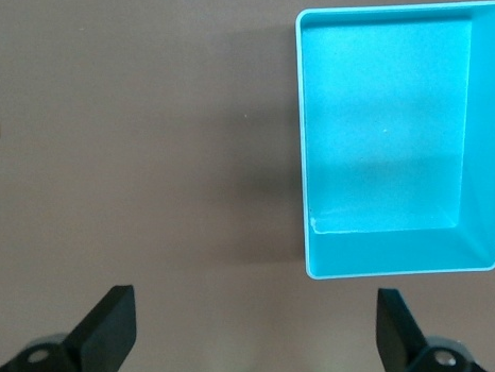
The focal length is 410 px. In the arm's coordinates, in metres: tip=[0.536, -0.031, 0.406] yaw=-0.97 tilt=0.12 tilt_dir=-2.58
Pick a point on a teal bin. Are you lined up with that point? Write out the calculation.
Teal bin: pixel (408, 86)
Where the gripper would land: (277, 123)
Error right in the image ≈ 0.176 m
Error up in the image ≈ 0.048 m
Image right, in the arm's axes = (cos(yaw), sin(yaw)) = (cos(-0.97), sin(-0.97)) = (0.565, -0.825)
Image up, in the arm's axes = (-sin(yaw), cos(yaw)) = (0.825, 0.565)
Move = error right × image right + error up × image up = 0.176 × (0.565, -0.825) + 0.048 × (0.825, 0.565) = (0.139, -0.118) m
New position = tip + move = (0.536, -0.031) + (0.139, -0.118) = (0.675, -0.149) m
Length of the move = √(0.139² + (-0.118)²) = 0.182 m
Lined up (within 0.02 m)? 0.182 ≥ 0.02, so no
